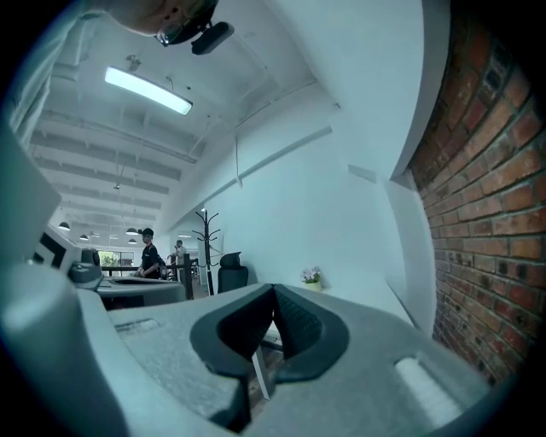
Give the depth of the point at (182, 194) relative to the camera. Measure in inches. Its depth is about 123.5 in.
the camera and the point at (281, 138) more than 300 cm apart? No.
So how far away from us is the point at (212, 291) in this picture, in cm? 142.7 cm, roughly.
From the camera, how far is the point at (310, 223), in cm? Roughly 114.0 cm.
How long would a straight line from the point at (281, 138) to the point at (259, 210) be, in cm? Around 90.6 cm.
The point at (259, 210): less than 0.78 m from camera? No.
